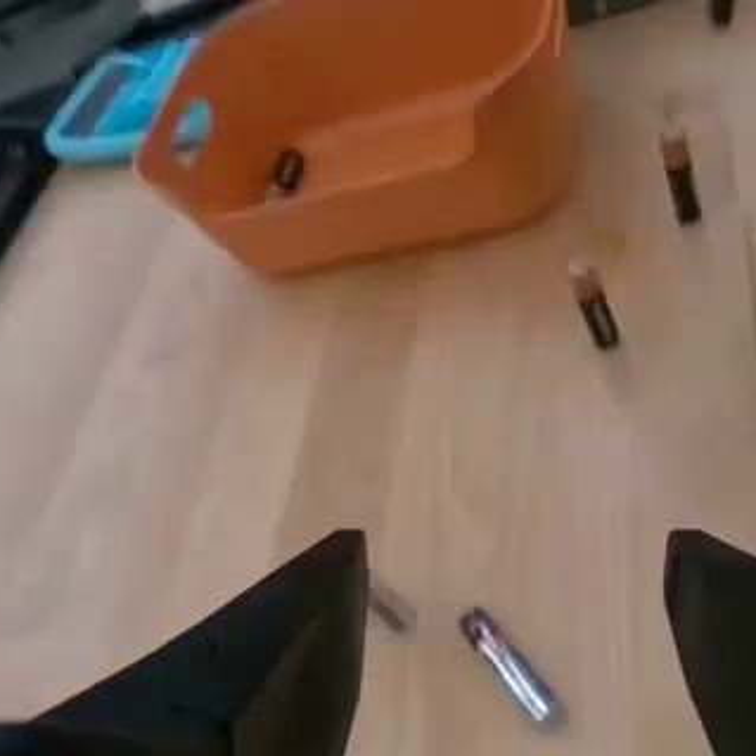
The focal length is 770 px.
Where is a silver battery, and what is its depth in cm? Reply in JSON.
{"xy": [527, 686], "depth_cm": 23.2}
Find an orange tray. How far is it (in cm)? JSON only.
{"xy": [411, 91], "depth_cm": 43.1}
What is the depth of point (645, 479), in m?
0.264
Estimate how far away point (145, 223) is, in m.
0.493
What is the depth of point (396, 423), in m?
0.320
